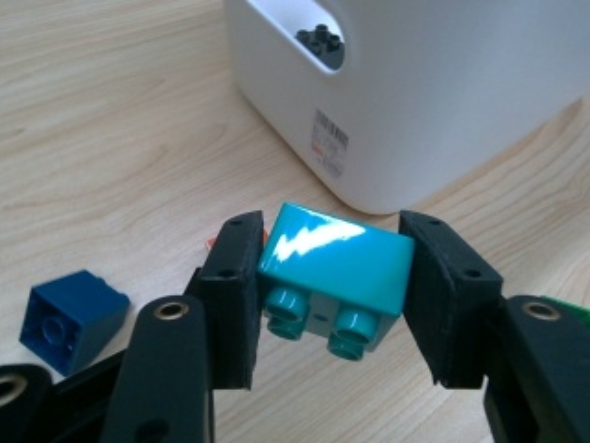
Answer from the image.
### How wide does the hand have to open to take the dark blue brick at 72,318?
1.6 inches

### check: width of the teal brick at 334,268 < 2 inches? (Y/N)
Y

### distance camera the dark blue brick at 72,318
6.7 inches

### From where the camera stands, is the teal brick at 334,268 or the black brick at 323,41 closer?
the teal brick

